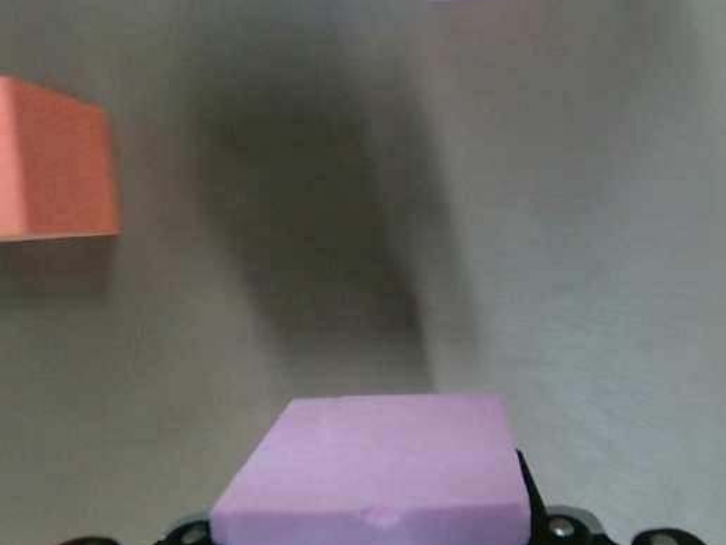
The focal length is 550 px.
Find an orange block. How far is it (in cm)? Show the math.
Location: (44, 142)
Endpoints: (48, 90), (48, 237)
Apparent span = 237 − 90 = 147 px
Physical span ≈ 6.0 cm
Distance from the camera = focal length × physical span / apparent span = 550 × 6.0 / 147 = 22.4 cm
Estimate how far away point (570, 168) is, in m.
0.25
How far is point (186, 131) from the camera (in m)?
0.26
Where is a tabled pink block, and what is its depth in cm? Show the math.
Location: (386, 502)
Endpoints: (218, 501), (528, 501)
Apparent span = 528 − 218 = 310 px
Physical span ≈ 6.1 cm
Distance from the camera = focal length × physical span / apparent span = 550 × 6.1 / 310 = 10.8 cm
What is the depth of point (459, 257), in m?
0.25
